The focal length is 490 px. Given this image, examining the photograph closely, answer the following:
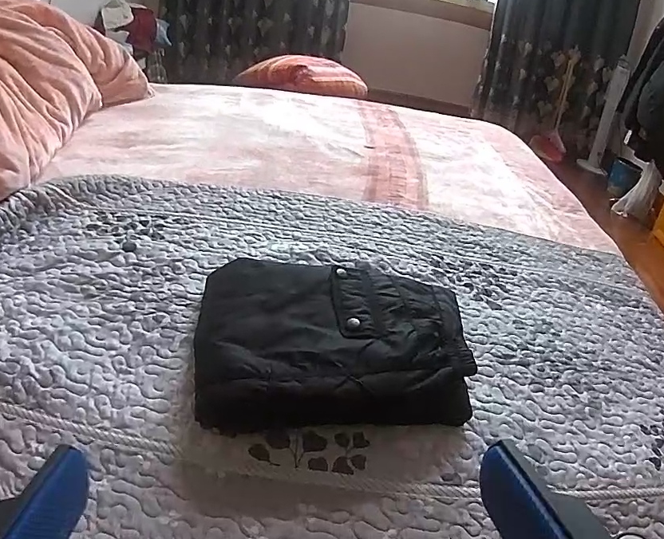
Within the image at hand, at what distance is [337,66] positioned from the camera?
7.440ft

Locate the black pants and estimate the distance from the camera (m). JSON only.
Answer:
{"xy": [333, 349], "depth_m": 0.527}

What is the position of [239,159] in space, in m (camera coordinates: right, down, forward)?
(-0.215, -0.263, 1.132)

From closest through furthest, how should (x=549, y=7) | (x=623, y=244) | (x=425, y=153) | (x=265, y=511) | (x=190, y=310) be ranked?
1. (x=265, y=511)
2. (x=190, y=310)
3. (x=425, y=153)
4. (x=623, y=244)
5. (x=549, y=7)

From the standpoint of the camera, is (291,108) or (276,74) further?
(276,74)

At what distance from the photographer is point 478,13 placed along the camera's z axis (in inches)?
119.92

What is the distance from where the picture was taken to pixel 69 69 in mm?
1097

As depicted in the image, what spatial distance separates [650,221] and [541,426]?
263.8 centimetres

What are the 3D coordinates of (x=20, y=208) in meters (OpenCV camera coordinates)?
(-0.551, -0.119, 0.744)

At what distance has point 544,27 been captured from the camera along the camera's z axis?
2.983 meters

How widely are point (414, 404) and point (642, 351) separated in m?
0.511

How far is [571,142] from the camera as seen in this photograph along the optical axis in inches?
134.49

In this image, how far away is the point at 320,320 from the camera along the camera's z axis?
0.564 m

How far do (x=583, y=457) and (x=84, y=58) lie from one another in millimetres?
1572

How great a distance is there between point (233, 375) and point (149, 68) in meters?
2.502

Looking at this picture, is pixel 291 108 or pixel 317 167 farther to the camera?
pixel 291 108

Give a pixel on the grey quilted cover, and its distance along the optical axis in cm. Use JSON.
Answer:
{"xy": [29, 321], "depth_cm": 57.1}

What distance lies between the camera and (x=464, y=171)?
1.302 metres

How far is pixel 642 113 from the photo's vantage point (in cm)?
222.9
